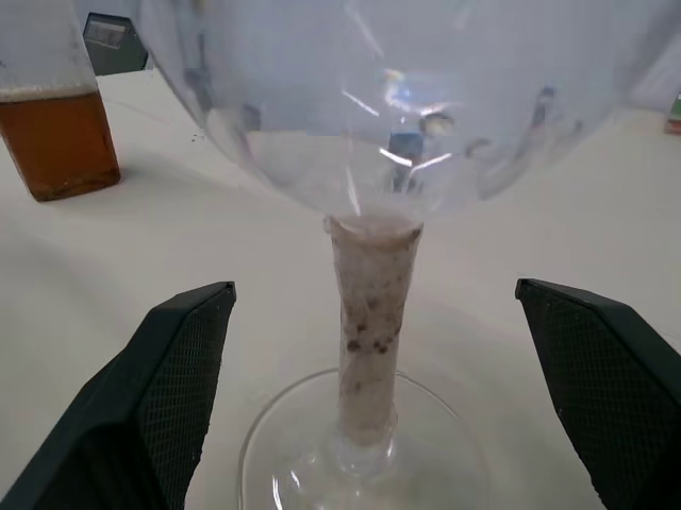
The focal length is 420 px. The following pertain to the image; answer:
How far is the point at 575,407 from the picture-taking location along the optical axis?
7.7 cm

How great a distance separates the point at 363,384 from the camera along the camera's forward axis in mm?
105

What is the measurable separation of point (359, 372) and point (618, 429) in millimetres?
53

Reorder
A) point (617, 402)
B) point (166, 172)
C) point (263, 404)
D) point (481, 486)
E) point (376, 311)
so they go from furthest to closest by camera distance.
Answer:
point (166, 172)
point (263, 404)
point (481, 486)
point (376, 311)
point (617, 402)

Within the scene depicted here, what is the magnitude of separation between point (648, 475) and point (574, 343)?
24mm

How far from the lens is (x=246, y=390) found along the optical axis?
13.5cm

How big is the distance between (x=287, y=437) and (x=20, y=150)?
0.242m

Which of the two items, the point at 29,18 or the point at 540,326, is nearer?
the point at 540,326

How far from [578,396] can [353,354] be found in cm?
4.6

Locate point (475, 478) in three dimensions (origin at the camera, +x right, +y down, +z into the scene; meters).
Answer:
(0.037, 0.059, 0.110)

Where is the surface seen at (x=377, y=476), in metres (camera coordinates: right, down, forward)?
(0.011, 0.059, 0.113)

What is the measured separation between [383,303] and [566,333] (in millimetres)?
36

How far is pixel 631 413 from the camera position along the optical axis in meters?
0.063

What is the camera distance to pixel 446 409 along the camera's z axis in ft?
0.410

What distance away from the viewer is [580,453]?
0.248 ft

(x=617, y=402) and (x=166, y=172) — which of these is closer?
(x=617, y=402)

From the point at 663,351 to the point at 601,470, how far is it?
23mm

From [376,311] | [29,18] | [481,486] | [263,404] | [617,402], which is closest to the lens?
[617,402]

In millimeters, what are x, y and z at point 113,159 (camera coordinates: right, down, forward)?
(-151, -66, 283)

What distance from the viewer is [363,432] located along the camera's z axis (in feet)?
0.384

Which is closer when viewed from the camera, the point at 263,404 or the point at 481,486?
the point at 481,486

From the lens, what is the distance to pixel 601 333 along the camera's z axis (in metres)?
0.070

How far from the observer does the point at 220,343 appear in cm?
9.0
